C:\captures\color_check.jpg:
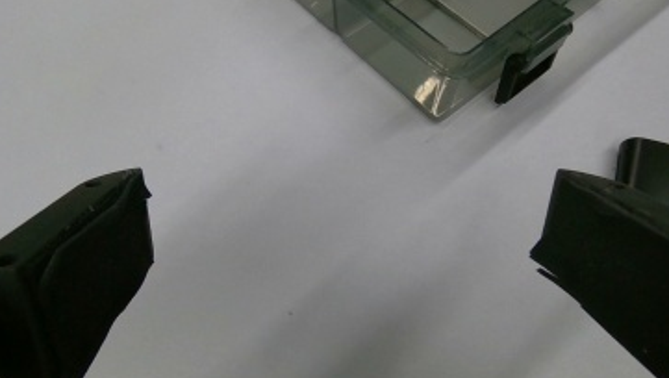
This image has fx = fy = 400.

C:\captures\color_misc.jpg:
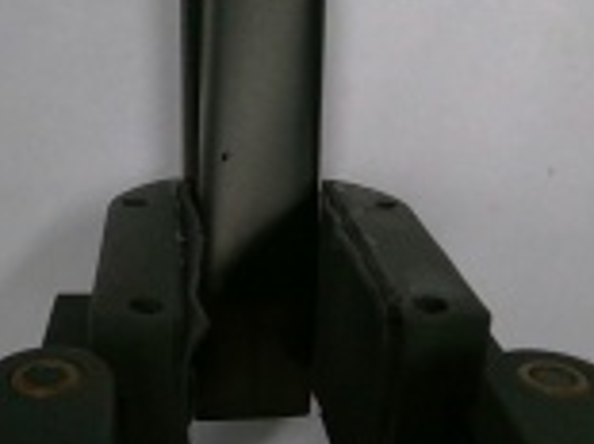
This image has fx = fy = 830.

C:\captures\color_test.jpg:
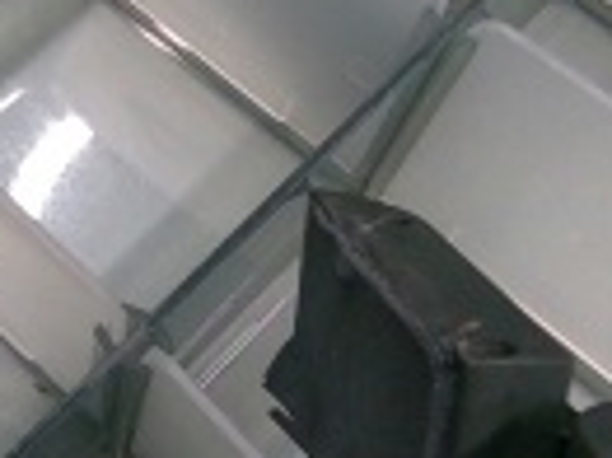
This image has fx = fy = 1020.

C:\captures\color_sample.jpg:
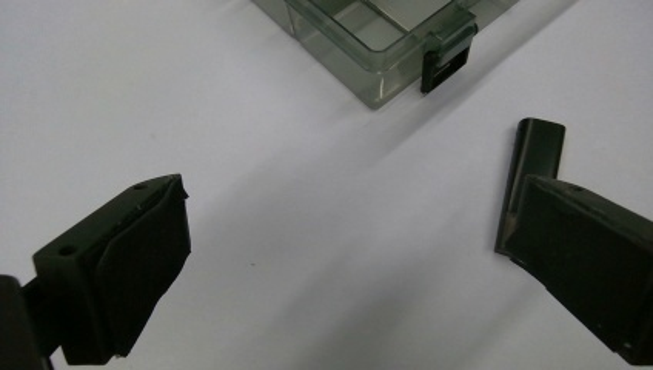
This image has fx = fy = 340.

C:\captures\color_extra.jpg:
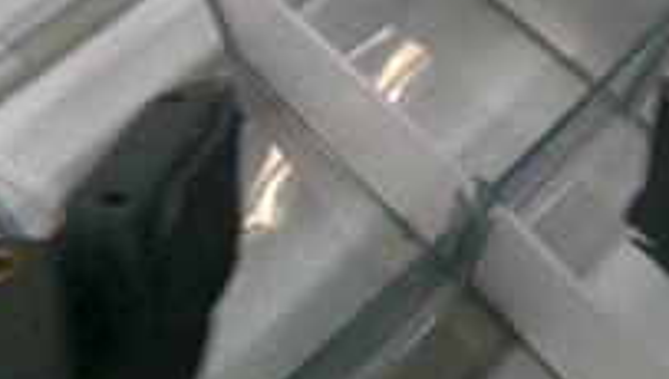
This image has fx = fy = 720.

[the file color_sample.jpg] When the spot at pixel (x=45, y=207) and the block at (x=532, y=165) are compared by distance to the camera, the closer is the block at (x=532, y=165).
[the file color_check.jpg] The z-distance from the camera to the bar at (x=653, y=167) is 0.140 metres.
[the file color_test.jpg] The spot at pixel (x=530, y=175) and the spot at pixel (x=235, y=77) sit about 0.045 metres from each other.
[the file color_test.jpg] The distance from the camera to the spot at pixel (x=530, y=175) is 0.121 metres.
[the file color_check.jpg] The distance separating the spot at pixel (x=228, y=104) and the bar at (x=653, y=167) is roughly 0.161 metres.
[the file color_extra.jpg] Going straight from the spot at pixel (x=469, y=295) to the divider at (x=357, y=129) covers 0.038 metres.
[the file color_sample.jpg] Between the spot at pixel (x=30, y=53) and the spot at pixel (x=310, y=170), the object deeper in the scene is the spot at pixel (x=30, y=53).
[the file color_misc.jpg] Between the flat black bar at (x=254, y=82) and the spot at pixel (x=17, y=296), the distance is 0.044 metres.
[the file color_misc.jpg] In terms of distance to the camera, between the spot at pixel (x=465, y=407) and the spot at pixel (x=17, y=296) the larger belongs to the spot at pixel (x=17, y=296).
